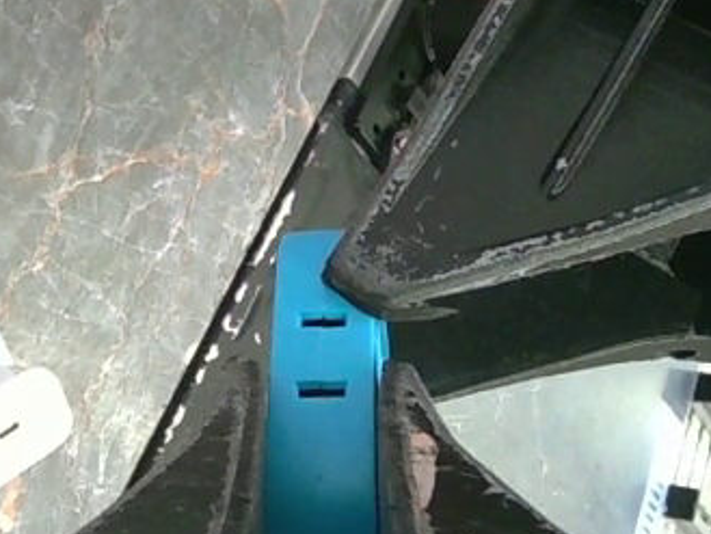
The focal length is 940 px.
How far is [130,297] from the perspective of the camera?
1.328 feet

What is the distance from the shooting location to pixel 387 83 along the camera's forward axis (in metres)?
0.524

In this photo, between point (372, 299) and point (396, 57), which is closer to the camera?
point (372, 299)

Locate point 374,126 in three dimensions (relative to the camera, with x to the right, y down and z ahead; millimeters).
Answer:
(10, -78, 518)

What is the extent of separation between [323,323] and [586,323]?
0.271 ft

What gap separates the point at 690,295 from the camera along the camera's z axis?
211 millimetres

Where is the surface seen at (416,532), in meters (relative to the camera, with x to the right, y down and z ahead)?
(0.005, 0.023, 0.080)

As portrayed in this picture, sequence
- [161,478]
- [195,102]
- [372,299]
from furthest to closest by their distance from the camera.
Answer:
1. [195,102]
2. [372,299]
3. [161,478]

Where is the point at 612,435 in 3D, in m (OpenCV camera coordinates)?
(0.200, 0.131, 0.734)

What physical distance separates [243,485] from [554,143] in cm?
8.8

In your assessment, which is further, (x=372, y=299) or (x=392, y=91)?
(x=392, y=91)

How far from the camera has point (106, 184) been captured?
39.6cm

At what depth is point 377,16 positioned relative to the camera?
529 millimetres

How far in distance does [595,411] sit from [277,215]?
35.4 centimetres

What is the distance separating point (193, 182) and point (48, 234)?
79mm

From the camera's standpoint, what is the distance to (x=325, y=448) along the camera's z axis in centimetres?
13.2

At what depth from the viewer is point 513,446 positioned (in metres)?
0.626

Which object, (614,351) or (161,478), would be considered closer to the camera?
(161,478)

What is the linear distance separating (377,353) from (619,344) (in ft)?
0.272

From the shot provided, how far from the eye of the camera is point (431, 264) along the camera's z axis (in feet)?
0.487

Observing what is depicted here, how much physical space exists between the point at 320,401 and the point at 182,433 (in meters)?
0.302

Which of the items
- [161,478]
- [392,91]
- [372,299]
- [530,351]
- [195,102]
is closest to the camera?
[161,478]

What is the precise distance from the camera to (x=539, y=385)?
0.651 metres
